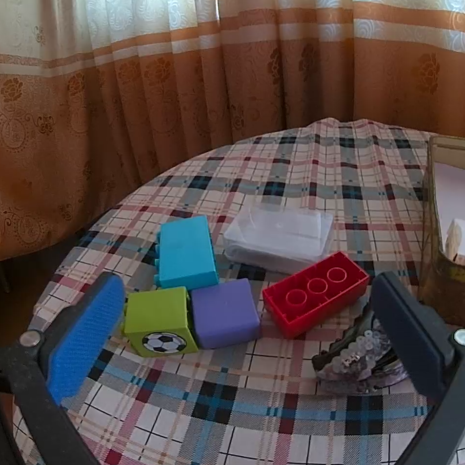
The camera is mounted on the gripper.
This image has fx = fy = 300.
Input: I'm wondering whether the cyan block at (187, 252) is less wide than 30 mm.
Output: No
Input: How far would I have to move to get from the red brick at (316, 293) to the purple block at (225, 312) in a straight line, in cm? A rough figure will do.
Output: Approx. 6 cm
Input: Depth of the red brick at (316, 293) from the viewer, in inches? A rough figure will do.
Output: Approx. 7 in
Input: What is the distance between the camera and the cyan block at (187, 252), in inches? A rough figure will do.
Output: Approx. 8 in
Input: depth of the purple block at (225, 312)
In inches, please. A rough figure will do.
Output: Approx. 7 in
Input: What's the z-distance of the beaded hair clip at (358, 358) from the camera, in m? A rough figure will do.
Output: Approx. 0.12 m
